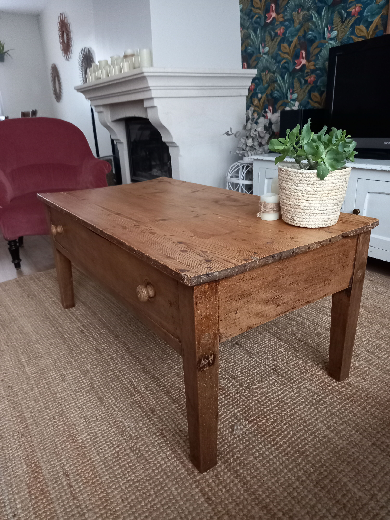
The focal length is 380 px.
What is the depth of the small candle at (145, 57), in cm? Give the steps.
Opposite edges: (144, 48), (145, 67)
True size ≈ 13.0 cm
Apparent size = √((145 - 144)² + (67 - 48)²) = 19 px
Distance from the camera = focal length × true size / apparent size = 380 × 13.0 / 19 = 260.0 cm
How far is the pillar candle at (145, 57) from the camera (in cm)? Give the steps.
Opposite edges: (144, 48), (145, 67)
True size ≈ 13.0 cm
Apparent size = √((145 - 144)² + (67 - 48)²) = 19 px
Distance from the camera = focal length × true size / apparent size = 380 × 13.0 / 19 = 260.0 cm
